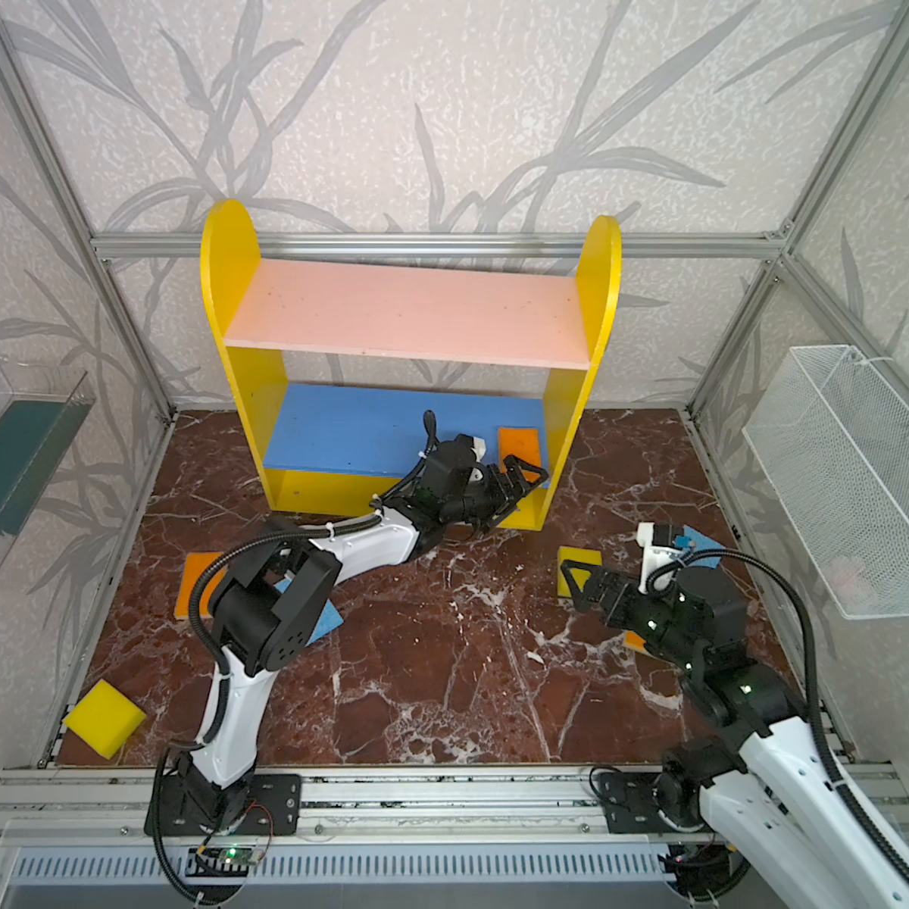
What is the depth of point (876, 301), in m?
0.82
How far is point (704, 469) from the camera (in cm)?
114.8
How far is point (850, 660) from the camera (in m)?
0.86
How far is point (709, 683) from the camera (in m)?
0.58
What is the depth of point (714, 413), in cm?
122.7
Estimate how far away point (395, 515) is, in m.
0.71
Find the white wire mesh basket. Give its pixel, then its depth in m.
(879, 532), 0.784 m
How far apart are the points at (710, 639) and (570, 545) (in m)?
0.44
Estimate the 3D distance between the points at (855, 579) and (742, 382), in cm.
51.7
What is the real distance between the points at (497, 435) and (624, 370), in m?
0.42
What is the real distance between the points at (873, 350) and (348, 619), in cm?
88.3
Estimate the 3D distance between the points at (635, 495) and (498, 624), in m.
0.40
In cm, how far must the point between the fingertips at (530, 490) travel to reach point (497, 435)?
13.3
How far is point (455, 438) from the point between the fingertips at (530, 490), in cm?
14.8
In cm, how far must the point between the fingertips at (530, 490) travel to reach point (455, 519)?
16.9
